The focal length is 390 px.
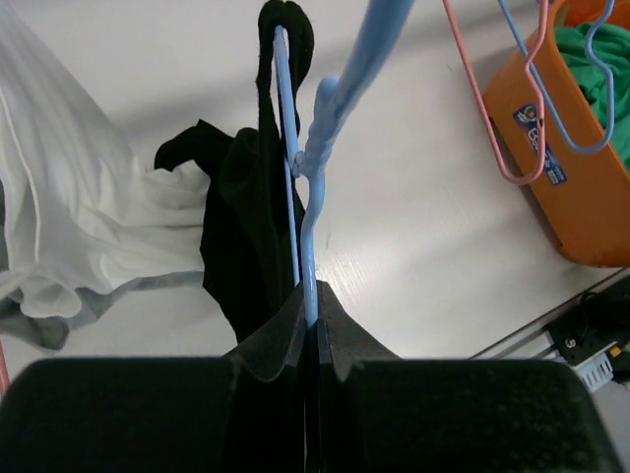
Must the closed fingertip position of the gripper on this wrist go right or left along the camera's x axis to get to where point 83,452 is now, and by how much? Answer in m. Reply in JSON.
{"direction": "left", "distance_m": 0.016}

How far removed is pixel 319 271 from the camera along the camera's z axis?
0.518 m

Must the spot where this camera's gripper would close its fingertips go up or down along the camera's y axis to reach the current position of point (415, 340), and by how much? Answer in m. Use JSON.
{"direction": "down", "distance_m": 0.117}

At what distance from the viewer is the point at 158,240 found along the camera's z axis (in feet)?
1.428

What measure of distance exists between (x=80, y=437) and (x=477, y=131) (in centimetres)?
67.6

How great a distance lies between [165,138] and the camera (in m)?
0.507

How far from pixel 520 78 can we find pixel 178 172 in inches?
18.88

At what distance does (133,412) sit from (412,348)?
531mm

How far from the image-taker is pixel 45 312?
0.980 feet

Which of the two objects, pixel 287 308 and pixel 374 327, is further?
pixel 374 327

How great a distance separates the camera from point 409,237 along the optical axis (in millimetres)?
555

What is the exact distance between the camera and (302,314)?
106 millimetres

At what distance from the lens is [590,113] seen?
452 millimetres

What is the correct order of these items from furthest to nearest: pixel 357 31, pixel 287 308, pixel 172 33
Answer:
pixel 357 31 > pixel 172 33 > pixel 287 308

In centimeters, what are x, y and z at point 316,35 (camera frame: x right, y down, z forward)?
(-0.1, -31.4, 58.4)

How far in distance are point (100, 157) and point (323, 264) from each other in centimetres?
29.2

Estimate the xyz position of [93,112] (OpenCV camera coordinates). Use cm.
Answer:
(-22.9, -13.3, 39.1)

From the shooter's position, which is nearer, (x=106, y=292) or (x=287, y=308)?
(x=287, y=308)

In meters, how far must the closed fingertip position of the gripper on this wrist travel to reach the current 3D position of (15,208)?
0.223

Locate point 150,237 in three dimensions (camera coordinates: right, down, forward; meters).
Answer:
(-0.187, -0.005, 0.431)

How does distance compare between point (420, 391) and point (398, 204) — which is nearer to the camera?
point (420, 391)

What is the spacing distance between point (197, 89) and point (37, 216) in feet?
1.099

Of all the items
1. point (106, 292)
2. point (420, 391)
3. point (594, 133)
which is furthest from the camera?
point (594, 133)

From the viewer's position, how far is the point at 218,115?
52.7 centimetres

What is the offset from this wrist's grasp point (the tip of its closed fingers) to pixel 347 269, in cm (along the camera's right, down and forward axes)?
(4.4, 1.9, 37.7)

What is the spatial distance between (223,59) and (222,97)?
2.31 inches

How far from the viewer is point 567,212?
550mm
